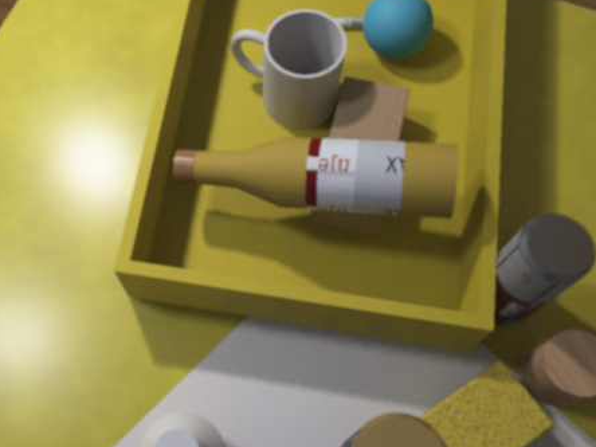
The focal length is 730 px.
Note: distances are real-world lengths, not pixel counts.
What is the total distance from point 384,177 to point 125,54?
32.9 cm

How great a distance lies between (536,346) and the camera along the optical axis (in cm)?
63.9

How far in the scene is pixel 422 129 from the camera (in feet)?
2.38

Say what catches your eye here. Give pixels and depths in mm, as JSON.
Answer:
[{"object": "can", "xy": [540, 266], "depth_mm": 541}, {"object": "ball", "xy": [398, 23], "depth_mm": 699}, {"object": "bottle", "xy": [334, 175], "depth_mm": 589}]

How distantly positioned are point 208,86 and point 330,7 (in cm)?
15.8

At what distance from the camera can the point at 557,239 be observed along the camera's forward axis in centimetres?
55.0

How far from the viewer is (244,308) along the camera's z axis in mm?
627

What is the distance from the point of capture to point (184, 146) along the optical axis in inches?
27.80

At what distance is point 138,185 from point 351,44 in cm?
28.4

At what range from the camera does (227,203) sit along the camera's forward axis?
686 millimetres

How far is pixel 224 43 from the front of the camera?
0.75 meters

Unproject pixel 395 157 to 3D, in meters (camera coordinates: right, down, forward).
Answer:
(0.075, -0.052, 0.587)

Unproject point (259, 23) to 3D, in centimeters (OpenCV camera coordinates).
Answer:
(-4.1, -21.0, 76.4)

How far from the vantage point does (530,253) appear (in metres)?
0.55
